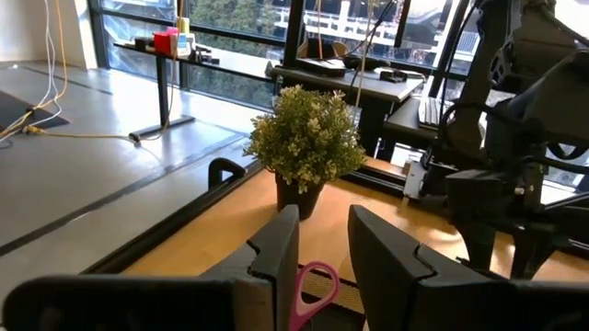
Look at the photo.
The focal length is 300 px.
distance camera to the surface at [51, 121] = 2.70 metres
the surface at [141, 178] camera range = 2.10 metres
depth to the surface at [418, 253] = 0.07 metres
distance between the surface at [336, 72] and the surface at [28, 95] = 3.63 metres
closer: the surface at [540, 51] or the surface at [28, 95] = The surface at [540, 51]
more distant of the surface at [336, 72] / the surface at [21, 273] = The surface at [21, 273]
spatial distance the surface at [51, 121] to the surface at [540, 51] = 3.48 metres
